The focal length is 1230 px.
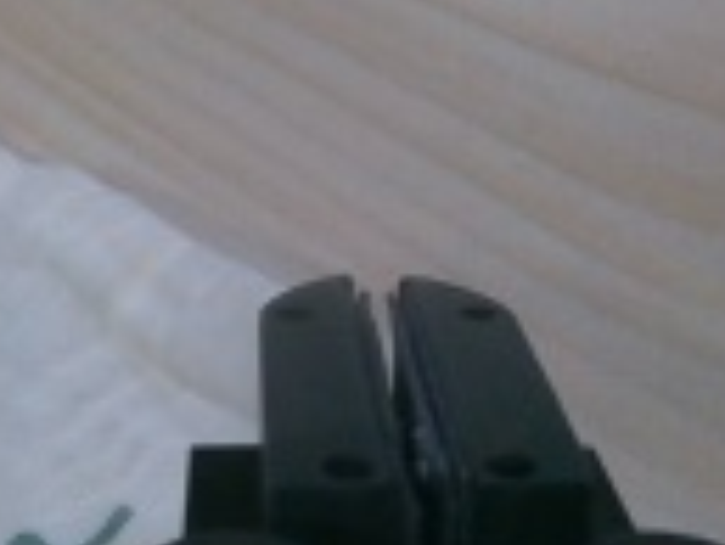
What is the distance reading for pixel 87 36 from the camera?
6.75 inches

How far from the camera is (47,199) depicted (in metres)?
0.156

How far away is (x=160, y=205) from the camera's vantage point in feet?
0.501

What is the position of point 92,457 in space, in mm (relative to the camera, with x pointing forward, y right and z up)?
(135, -30, -21)

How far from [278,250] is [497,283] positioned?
2.6 centimetres

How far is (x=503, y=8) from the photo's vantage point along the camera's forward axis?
0.161 m

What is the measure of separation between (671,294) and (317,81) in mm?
54

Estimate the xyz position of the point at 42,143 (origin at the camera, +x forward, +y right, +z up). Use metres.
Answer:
(0.162, -0.043, 0.017)

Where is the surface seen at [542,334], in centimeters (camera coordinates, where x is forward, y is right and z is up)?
(13.4, 1.9, -0.7)

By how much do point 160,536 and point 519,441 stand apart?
0.196 ft

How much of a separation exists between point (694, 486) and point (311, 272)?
0.160ft

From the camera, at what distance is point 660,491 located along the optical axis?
123 mm

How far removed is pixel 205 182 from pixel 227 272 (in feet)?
0.047

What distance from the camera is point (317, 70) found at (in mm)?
161

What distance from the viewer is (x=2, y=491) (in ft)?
0.440

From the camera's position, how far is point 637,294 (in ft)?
0.443

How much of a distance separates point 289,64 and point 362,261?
3.3 cm

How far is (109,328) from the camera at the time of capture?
14.4cm
